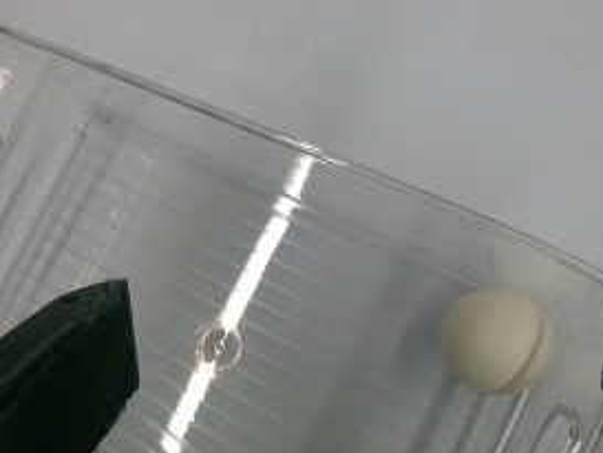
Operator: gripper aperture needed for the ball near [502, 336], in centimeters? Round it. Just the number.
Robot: 4
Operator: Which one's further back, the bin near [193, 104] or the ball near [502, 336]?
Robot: bin
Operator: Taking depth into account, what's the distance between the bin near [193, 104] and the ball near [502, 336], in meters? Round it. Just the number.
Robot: 0.19
